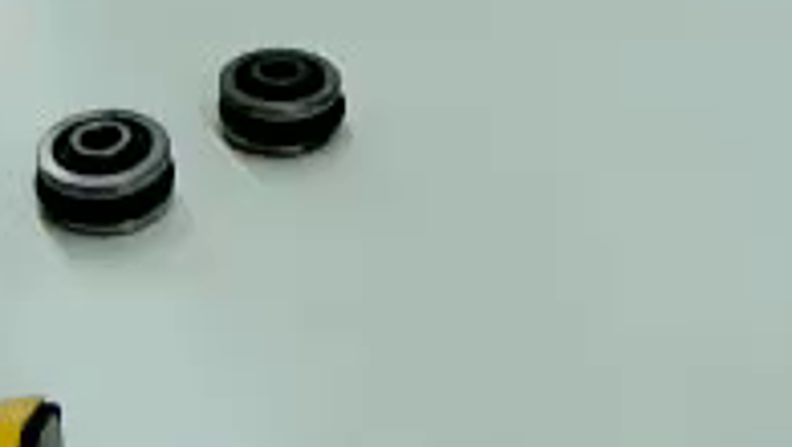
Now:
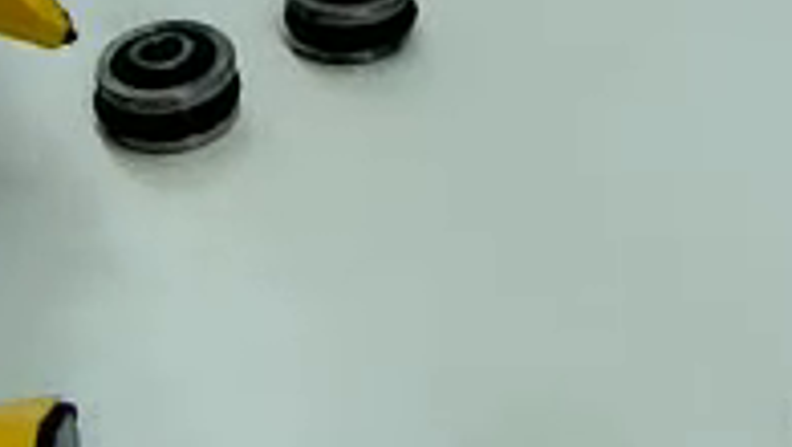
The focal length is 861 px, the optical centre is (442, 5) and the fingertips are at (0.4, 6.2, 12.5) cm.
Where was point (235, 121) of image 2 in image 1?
[170, 209]
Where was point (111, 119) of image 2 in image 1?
[51, 202]
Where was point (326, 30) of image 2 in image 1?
[258, 124]
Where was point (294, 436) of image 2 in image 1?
out of view
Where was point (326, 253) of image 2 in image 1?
[256, 339]
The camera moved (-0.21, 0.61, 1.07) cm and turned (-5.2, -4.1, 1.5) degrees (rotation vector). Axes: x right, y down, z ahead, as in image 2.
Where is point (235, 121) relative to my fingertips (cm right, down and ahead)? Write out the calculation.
Match in image 1: (170, 209)
Lens distortion: too large to triangulate
Estimated depth ≈ 24.2 cm
Right of the camera ≈ -6.0 cm
Down from the camera ≈ 3.3 cm
Offset = (right, down, depth) − fingertips = (-6.0, 3.3, 24.2) − (0.4, 6.2, 12.5) = (-6.4, -2.9, 11.7) cm
If I closed now, would that point be between the fingertips? no
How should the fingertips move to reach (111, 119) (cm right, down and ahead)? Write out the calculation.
Match in image 1: (51, 202)
Lens distortion: too large to triangulate
Estimated depth ≈ 22.6 cm
Right of the camera ≈ -9.2 cm
Down from the camera ≈ 3.2 cm
Offset = (right, down, depth) − fingertips = (-9.2, 3.2, 22.6) − (0.4, 6.2, 12.5) = (-9.6, -3.0, 10.1) cm
If I closed now, would that point be between the fingertips? no
